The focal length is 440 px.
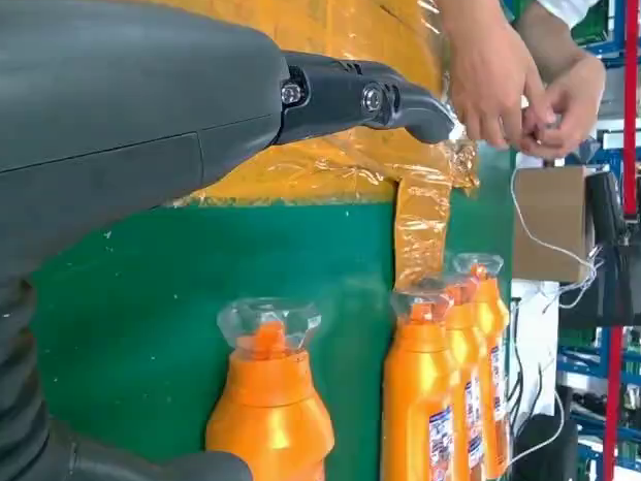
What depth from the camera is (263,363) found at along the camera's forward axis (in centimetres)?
28.5

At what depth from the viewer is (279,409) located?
0.929ft

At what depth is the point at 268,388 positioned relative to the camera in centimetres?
28.3

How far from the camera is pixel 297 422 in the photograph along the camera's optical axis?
0.943 ft

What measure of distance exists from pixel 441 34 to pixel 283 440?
472 millimetres

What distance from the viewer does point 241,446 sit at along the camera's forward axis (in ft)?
0.909

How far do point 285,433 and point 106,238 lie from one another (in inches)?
6.28

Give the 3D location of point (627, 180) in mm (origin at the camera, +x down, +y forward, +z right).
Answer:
(-265, 1869, 1342)

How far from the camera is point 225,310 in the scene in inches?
11.98

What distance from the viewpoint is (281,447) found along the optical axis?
0.914 feet

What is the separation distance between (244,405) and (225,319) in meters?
0.057

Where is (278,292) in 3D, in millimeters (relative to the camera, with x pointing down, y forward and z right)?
(41, 349, -33)

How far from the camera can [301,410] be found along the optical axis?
0.954 feet
